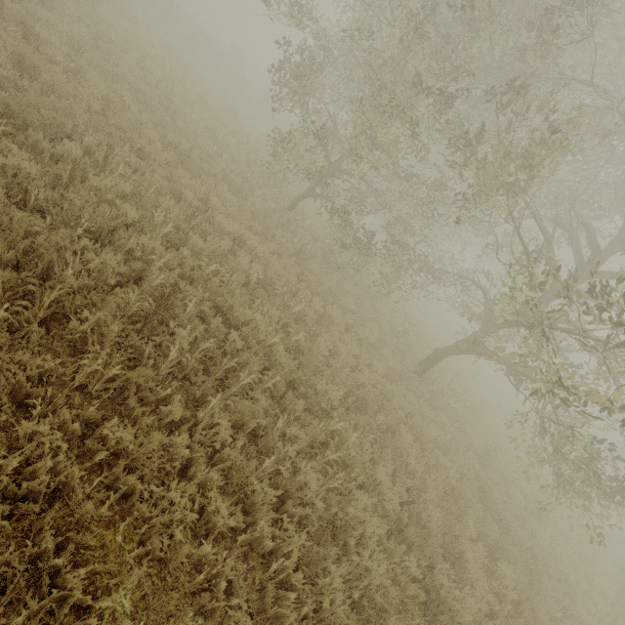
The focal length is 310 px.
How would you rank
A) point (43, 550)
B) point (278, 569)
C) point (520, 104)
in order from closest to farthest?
point (43, 550), point (278, 569), point (520, 104)

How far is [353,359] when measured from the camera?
8633mm

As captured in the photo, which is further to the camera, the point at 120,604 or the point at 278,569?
the point at 278,569

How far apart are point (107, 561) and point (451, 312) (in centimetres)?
3078

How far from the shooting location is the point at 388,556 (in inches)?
204

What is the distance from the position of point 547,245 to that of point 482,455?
7.01m

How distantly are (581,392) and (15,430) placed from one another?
24.8ft

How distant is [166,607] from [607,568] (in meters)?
16.5

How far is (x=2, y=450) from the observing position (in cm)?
282

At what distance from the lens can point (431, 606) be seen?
5004 millimetres

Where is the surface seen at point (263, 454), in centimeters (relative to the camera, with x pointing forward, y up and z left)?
(477, -217, 75)

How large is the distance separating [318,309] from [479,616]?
7.04 m

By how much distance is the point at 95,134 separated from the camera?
22.9 ft

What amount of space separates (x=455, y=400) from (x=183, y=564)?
1022 cm

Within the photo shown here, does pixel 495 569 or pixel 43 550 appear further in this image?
pixel 495 569

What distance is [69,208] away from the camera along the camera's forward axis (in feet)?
15.6

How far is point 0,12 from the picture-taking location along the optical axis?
7.16 m

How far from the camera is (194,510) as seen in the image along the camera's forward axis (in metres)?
3.54

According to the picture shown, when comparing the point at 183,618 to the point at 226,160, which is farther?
the point at 226,160

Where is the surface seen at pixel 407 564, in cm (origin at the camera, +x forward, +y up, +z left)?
(512, -413, -156)

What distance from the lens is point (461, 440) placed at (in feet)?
32.1

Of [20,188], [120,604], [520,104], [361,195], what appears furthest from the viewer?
[361,195]

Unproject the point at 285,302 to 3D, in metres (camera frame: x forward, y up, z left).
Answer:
(7.87, 0.26, 0.68)
